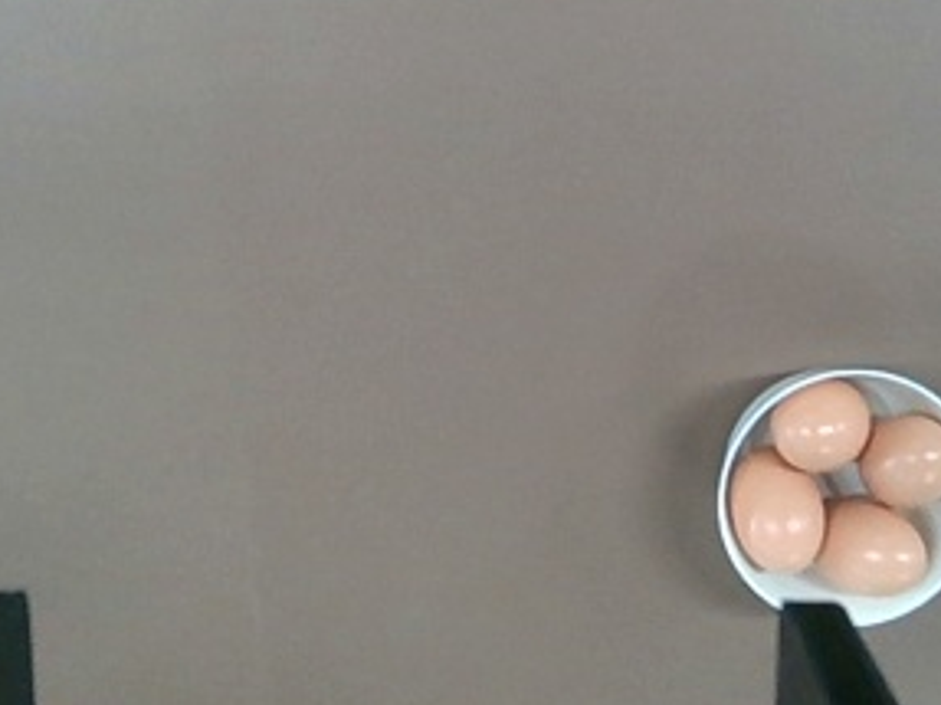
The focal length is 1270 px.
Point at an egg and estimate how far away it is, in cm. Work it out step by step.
Pixel: (778, 519)
Endpoints: (777, 454), (777, 572)
Apparent span = 572 - 454 = 118 px
True span ≈ 5.1 cm
Depth = focal length * true span / apparent span = 1270 * 5.1 / 118 = 54.9 cm
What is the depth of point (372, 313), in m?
0.595
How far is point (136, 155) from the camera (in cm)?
58.6
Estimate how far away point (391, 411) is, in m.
0.600
